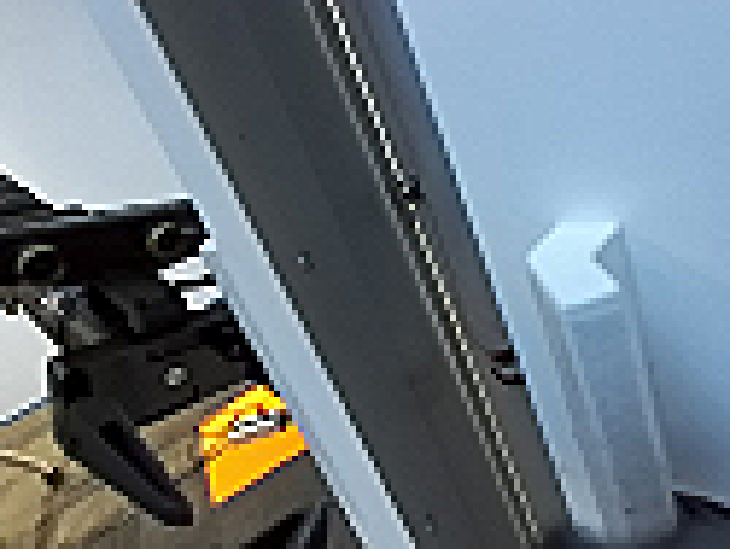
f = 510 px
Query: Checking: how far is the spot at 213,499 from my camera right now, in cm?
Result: 177.9
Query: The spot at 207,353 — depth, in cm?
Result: 25.1
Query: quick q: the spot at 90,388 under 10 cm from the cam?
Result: No.
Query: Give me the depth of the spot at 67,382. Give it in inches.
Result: 8.6
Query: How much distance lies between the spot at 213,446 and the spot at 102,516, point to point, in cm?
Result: 45.2
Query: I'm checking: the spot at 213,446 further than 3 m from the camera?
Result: No.
